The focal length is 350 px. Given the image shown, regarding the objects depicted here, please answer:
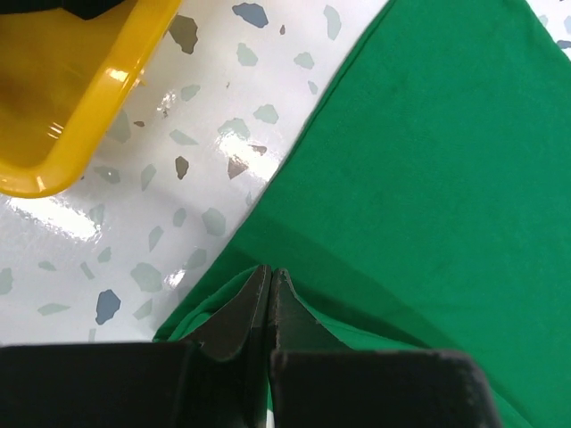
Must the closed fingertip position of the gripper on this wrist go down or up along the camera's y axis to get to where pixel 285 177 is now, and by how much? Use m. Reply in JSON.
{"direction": "up", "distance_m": 0.048}

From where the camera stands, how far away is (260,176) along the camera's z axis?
0.209 metres

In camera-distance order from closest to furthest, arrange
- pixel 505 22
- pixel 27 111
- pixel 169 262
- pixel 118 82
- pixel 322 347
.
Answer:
pixel 322 347 < pixel 118 82 < pixel 27 111 < pixel 169 262 < pixel 505 22

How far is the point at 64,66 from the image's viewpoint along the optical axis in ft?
0.550

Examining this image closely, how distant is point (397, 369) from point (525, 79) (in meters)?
0.291

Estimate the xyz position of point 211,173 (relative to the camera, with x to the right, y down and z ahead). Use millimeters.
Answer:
(-46, -25, 200)

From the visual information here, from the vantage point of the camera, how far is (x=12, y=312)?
7.30 inches

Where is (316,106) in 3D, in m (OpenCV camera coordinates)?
(0.015, -0.067, 0.210)

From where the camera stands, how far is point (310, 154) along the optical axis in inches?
8.41

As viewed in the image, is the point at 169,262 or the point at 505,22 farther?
the point at 505,22

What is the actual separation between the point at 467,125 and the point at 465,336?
16.9cm

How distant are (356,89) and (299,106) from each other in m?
0.038

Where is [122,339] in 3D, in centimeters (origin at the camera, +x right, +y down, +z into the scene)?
(-10.1, 7.3, 20.6)

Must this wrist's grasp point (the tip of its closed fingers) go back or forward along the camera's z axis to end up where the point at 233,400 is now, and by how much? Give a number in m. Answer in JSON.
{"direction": "back", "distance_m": 0.095}

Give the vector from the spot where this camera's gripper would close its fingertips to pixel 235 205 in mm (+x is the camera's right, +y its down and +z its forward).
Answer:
(-25, -31, 60)

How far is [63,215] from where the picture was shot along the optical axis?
18.3cm

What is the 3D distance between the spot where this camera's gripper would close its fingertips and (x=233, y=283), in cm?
7.2

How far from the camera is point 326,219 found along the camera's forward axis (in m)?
0.226

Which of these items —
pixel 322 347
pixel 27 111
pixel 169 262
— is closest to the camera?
pixel 322 347

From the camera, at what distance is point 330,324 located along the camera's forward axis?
0.242 meters

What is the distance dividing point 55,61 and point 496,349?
0.373 m

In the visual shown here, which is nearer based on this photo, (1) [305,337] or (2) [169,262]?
(1) [305,337]

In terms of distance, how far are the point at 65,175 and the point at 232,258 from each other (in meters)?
0.107

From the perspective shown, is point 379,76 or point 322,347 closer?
point 322,347

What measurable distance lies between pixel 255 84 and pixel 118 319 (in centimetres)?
15.8

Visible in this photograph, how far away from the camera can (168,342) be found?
34 millimetres

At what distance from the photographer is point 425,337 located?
272 mm
